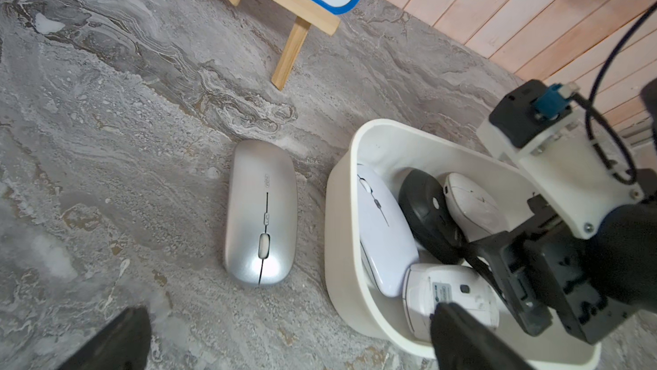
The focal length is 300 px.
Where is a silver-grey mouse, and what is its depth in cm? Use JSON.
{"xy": [264, 193], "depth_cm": 22.9}
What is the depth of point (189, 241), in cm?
21.6
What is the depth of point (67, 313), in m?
0.174
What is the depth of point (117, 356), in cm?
7.8
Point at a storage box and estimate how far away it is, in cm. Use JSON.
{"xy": [392, 147], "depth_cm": 28.1}
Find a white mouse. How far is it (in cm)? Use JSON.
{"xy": [389, 249], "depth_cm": 25.0}
